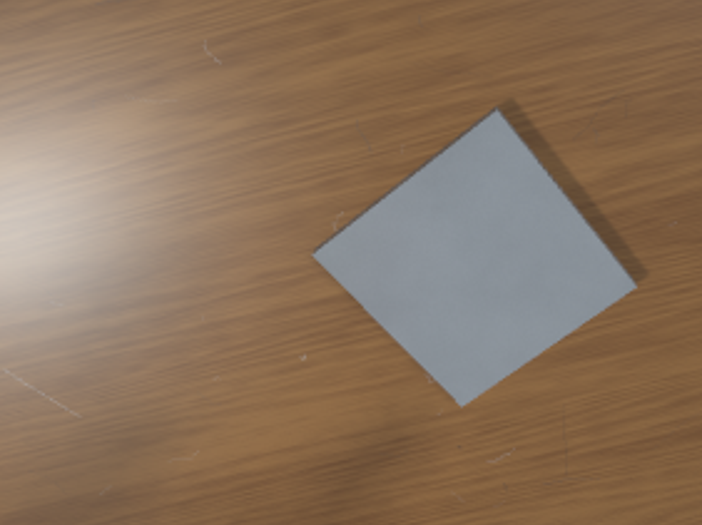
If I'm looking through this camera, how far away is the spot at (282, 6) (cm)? approximately 25.1 cm
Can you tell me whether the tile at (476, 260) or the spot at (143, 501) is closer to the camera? the tile at (476, 260)
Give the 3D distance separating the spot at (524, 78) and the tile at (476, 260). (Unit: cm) approximately 6.0 cm
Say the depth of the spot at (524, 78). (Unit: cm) approximately 24.8 cm
